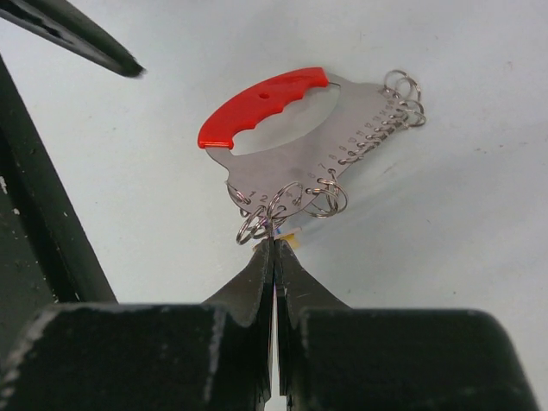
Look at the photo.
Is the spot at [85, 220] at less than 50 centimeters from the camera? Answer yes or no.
Yes.
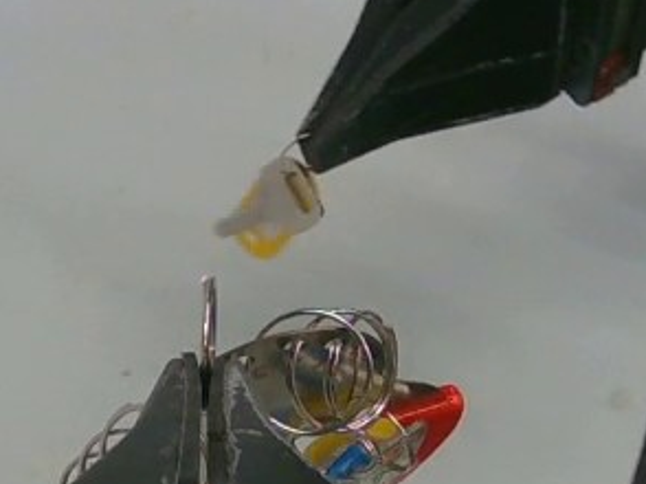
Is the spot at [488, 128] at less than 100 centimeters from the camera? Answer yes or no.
Yes.
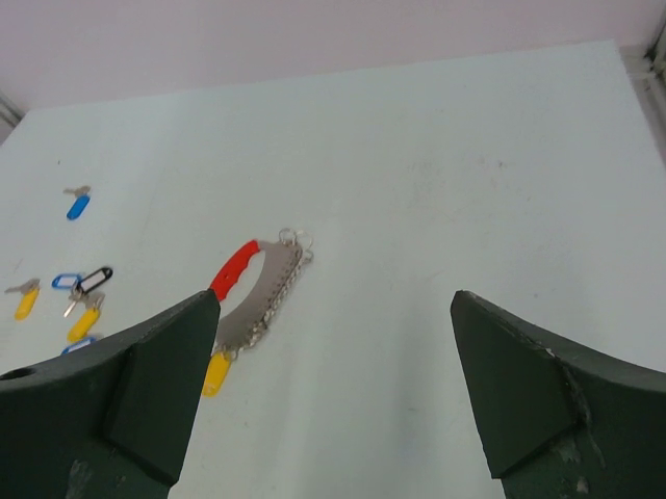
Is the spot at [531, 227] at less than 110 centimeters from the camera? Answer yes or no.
Yes.
